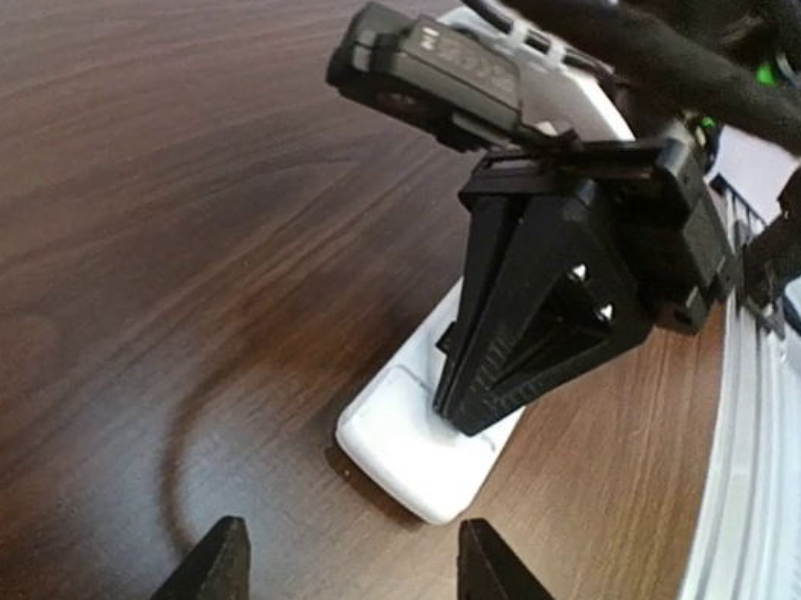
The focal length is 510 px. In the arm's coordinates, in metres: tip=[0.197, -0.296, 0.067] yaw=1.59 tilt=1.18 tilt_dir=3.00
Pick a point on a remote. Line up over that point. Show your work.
Remote: pixel (434, 453)
Where the gripper would land: (279, 578)
Gap right in the picture ≈ 0.045 m
Gap up in the picture ≈ 0.042 m
Picture right, in the arm's axes = (cos(yaw), sin(yaw)) = (cos(1.59), sin(1.59)) = (-0.019, 1.000)
Picture up, in the arm's axes = (-sin(yaw), cos(yaw)) = (-1.000, -0.019)
Move = gap right × picture right + gap up × picture up = 0.045 × (-0.019, 1.000) + 0.042 × (-1.000, -0.019) = (-0.043, 0.044) m
New position = tip + move = (0.197, -0.296) + (-0.043, 0.044) = (0.154, -0.252) m
Distance to move = √((-0.043)² + 0.044²) = 0.062 m
Lined up to begin with (within 0.02 m)? 0.062 ≥ 0.02, so no
